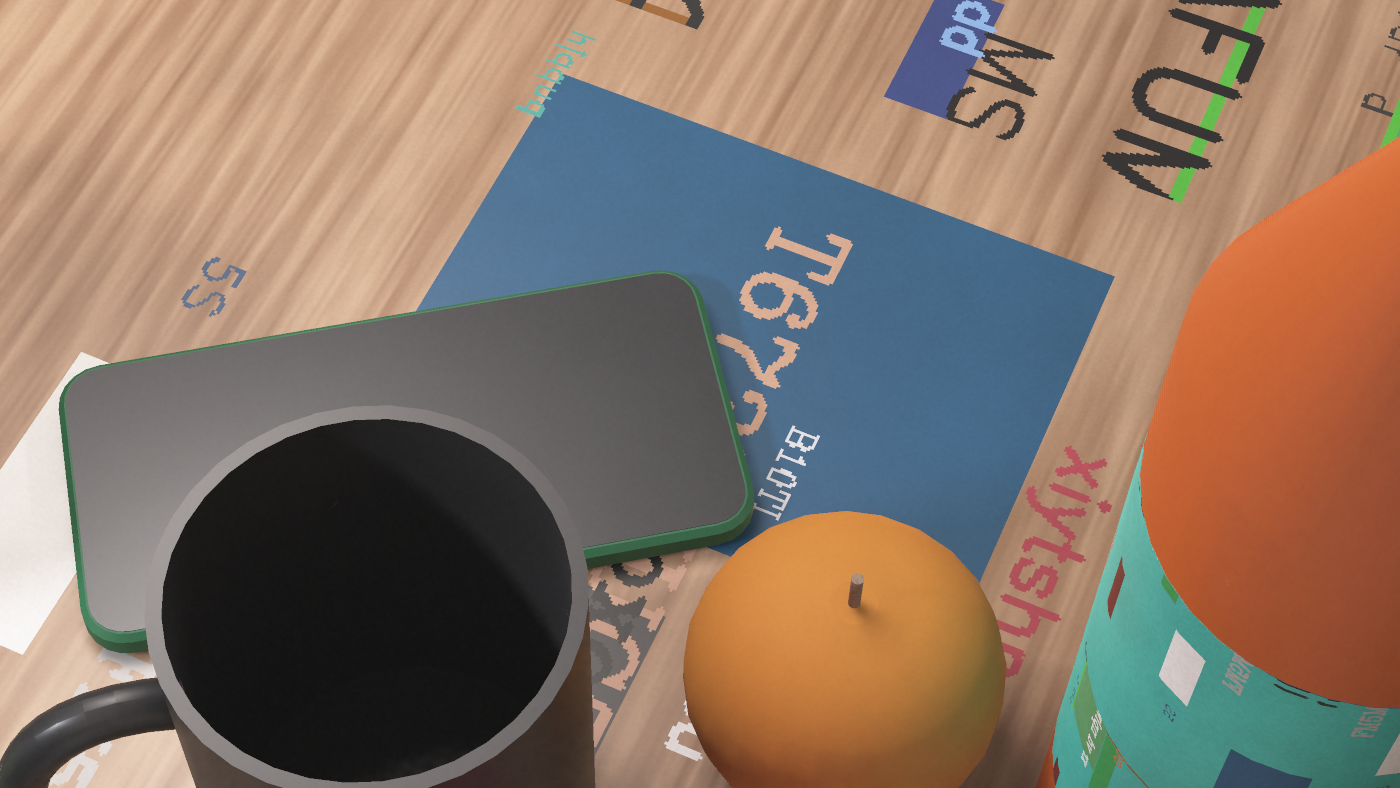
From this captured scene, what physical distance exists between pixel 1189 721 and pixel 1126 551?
0.03 meters

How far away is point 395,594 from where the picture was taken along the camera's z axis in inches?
21.79

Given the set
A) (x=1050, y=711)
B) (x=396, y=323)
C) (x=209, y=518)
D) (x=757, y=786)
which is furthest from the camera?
(x=396, y=323)

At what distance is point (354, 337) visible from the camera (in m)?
0.62

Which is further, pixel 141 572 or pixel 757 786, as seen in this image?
pixel 141 572

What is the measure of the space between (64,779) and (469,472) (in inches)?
5.29

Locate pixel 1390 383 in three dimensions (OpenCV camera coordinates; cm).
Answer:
(9.7, -0.1, 37.4)

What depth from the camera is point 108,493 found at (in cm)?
60.0

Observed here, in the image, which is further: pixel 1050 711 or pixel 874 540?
pixel 1050 711

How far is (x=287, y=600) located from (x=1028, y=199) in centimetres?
22.4

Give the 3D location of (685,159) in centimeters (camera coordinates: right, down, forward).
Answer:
(-0.4, -5.9, 66.3)

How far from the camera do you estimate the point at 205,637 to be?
511 millimetres

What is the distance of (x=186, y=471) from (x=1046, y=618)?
0.20 metres

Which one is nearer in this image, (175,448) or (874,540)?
(874,540)

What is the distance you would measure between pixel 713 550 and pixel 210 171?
0.16 m

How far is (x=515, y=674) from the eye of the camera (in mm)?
570

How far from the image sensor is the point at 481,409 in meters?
0.61

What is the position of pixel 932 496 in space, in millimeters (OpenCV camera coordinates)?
(54, 24, 613)

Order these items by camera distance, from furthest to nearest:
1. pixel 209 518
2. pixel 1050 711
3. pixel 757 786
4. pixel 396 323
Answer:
pixel 396 323, pixel 1050 711, pixel 757 786, pixel 209 518

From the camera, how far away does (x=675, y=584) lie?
600mm

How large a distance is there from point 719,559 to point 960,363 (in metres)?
0.08

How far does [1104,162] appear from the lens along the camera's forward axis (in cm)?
66.5

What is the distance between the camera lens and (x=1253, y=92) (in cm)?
67.8
